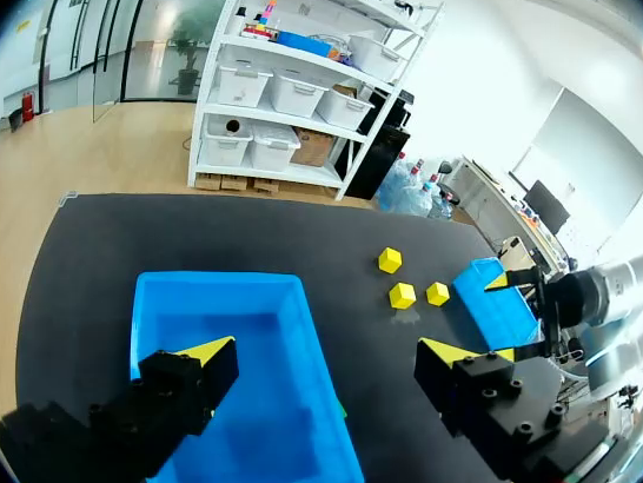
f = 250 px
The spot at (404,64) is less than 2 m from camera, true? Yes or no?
Yes
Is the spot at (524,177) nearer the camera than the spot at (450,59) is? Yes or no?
No
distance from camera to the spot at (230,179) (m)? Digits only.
1.52
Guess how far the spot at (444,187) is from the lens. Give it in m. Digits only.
2.21
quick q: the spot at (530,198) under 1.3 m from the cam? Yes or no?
No
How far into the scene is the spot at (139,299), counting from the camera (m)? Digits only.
0.17
